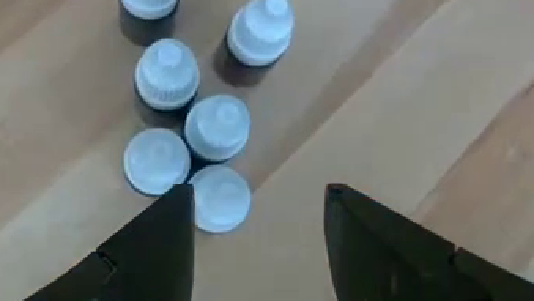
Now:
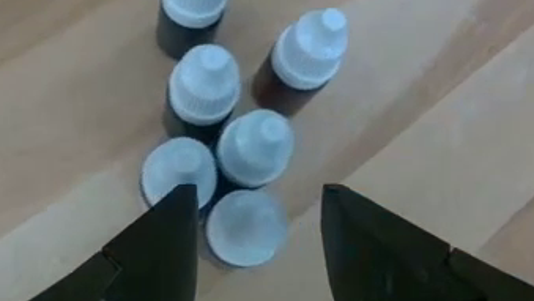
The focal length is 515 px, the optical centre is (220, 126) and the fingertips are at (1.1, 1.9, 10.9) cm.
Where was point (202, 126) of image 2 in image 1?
[169, 111]
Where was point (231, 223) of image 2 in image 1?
[203, 196]
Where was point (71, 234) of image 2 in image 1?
[65, 219]
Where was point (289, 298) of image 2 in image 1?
[262, 253]
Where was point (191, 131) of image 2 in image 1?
[160, 114]
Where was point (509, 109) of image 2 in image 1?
[456, 54]
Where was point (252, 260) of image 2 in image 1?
[225, 227]
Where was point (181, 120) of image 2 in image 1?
[150, 107]
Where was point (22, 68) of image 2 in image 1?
out of view
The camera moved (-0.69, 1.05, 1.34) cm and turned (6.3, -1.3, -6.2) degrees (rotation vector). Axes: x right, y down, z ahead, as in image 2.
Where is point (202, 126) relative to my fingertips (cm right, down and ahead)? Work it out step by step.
In image 1: (169, 111)
Lens distortion: small
With the camera's turn undone = (169, 111) rotated by (-6.3, 1.3, 6.2) degrees = (180, 163)
Shift in y = 163 - 126 = 37 px
Pixels from centre = 163 - 126 = 37 px
Depth = (focal length * move down - pixels from centre * move ahead) / shift = (515 * 1.05 - 37 * 1.34) / 37 = (540.75 - 49.58) / 37 = 491.17 / 37 = 13.3 cm
Right of the camera = (x - centre x) * depth / focal length = (202 - 220) * 13.3 / 515 = -0.5 cm
Down from the camera = (y - centre y) * depth / focal length = (126 - 126) * 13.3 / 515 = 0.0 cm
From the fingertips = (right, down, depth) - fingertips = (-0.5, 0.0, 13.3) - (1.1, 1.9, 10.9) = (-1.6, -1.9, 2.4) cm
If I closed now, would that point be between the fingertips? no
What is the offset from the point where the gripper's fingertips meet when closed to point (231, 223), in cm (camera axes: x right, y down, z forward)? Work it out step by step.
In image 1: (203, 196)
Lens distortion: small
With the camera's turn undone = (203, 196) rotated by (-6.3, 1.3, 6.2) degrees = (204, 253)
Shift in y = 253 - 223 = 30 px
Pixels from centre = 253 - 126 = 127 px
Depth = (focal length * move down - pixels from centre * move ahead) / shift = (515 * 1.05 - 127 * 1.34) / 30 = (540.75 - 170.18) / 30 = 370.57 / 30 = 12.4 cm
Right of the camera = (x - centre x) * depth / focal length = (231 - 220) * 12.4 / 515 = 0.3 cm
Down from the camera = (y - centre y) * depth / focal length = (223 - 126) * 12.4 / 515 = 2.3 cm
From the fingertips = (right, down, depth) - fingertips = (0.3, 2.3, 12.4) - (1.1, 1.9, 10.9) = (-0.8, 0.4, 1.5) cm
If I closed now, would that point be between the fingertips? maybe
